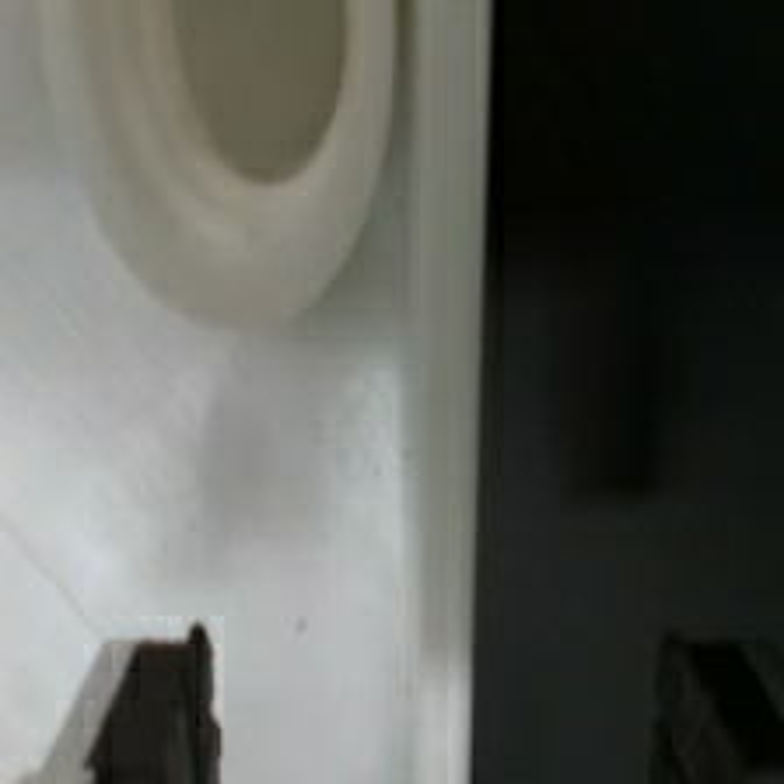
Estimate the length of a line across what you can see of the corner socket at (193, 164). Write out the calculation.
True size: about 4.3 cm
Edges: (75, 164), (383, 164)
Size in the image = 383 - 75 = 308 px
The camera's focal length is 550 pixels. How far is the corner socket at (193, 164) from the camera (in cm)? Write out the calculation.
Distance = focal length * true size / size in the image = 550 * 4.3 / 308 = 7.7 cm
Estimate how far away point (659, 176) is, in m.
0.085
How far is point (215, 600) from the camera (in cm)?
9.8
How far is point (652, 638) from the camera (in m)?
0.105
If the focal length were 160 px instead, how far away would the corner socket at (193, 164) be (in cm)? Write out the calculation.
Distance = focal length * true size / size in the image = 160 * 4.3 / 308 = 2.2 cm
